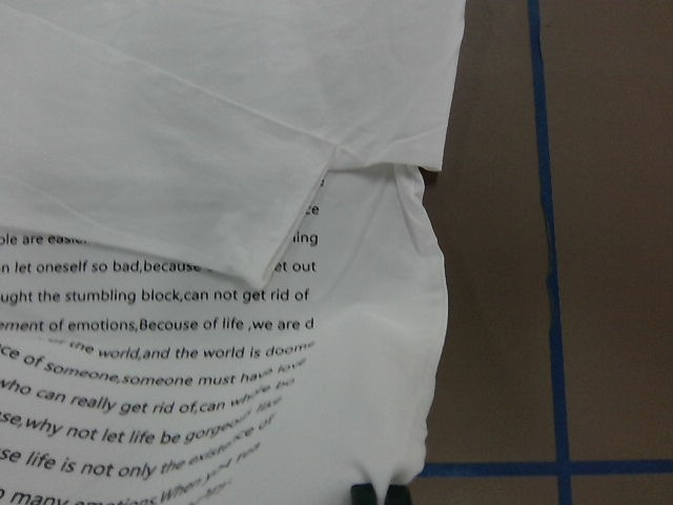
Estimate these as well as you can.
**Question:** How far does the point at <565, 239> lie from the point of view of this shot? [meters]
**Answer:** 0.389

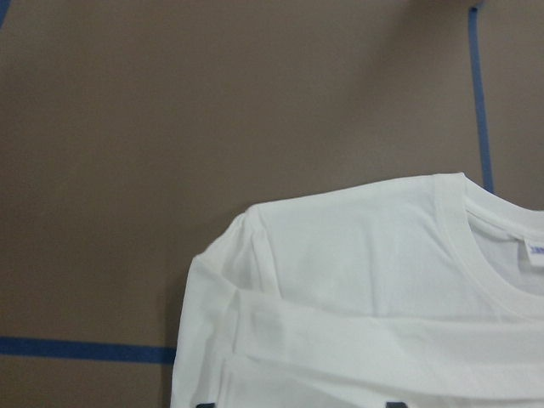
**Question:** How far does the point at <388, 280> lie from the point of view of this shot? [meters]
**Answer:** 0.285

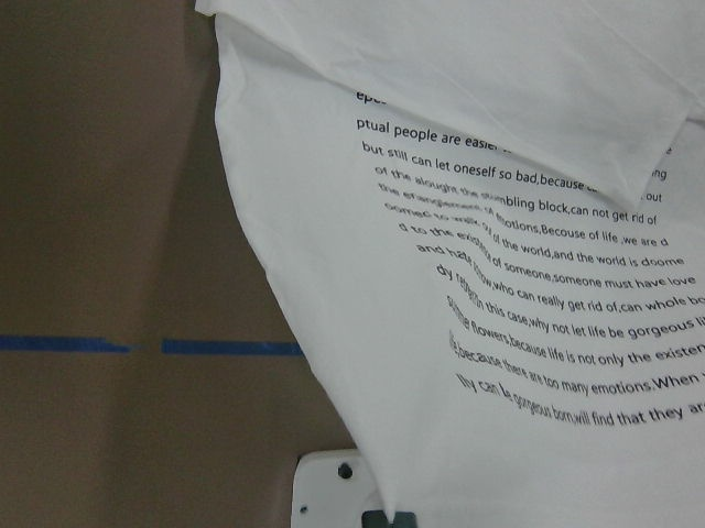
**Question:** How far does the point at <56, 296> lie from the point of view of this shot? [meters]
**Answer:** 0.350

